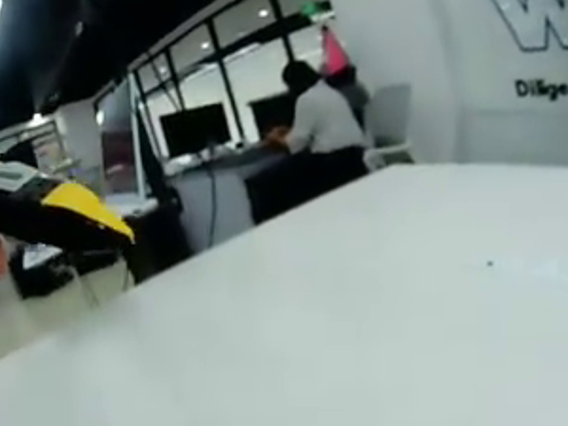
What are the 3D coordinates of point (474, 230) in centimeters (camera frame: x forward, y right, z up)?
(54.2, 28.0, -1.7)

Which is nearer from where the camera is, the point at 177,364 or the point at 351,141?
the point at 177,364

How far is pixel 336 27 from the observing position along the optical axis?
8.002ft

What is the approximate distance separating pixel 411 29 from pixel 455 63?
32.3 centimetres

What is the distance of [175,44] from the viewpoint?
4055 millimetres

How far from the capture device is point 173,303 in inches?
20.31

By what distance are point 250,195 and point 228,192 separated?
121mm

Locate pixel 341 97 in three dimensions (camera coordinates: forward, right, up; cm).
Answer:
(216.1, 32.8, 64.9)

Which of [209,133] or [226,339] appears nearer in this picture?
[226,339]

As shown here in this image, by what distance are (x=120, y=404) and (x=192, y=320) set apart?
0.504 ft

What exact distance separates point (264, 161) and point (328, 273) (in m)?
1.655

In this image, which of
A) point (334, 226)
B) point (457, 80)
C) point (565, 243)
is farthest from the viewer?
point (457, 80)

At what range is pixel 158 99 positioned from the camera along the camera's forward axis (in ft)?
14.473

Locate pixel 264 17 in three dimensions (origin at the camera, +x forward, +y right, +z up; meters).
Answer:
(3.415, -0.140, 1.828)

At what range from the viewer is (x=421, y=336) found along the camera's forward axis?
13.03 inches

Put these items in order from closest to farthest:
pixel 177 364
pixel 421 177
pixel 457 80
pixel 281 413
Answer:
pixel 281 413, pixel 177 364, pixel 421 177, pixel 457 80

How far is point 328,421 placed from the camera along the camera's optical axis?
254 mm

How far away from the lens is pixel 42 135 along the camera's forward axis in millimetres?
4107

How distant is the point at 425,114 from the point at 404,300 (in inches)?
82.18

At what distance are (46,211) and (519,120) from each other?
45.59 inches

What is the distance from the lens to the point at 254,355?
36.0cm

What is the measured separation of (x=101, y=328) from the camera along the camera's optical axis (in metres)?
0.484
